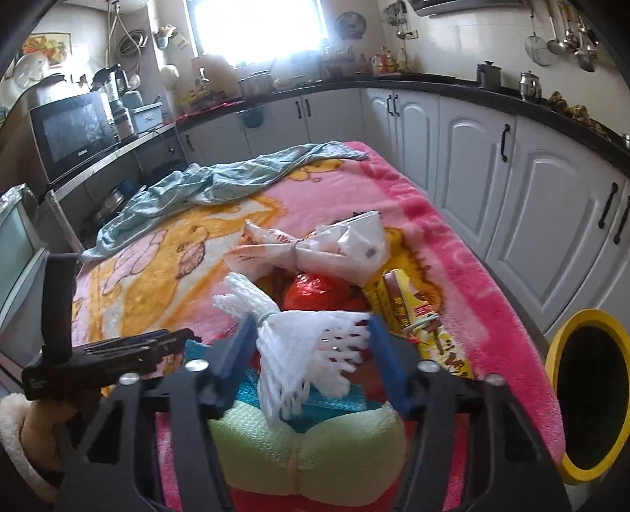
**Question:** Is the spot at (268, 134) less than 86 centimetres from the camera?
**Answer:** No.

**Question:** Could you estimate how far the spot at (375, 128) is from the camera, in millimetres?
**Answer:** 1419 millimetres.

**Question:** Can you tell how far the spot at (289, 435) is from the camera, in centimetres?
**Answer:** 10.7 centimetres.

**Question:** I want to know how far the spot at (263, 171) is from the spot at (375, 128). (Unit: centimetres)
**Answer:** 124.6 centimetres.

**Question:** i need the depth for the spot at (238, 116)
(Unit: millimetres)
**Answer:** 1335 millimetres.

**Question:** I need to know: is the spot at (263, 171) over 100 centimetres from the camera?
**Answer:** No.

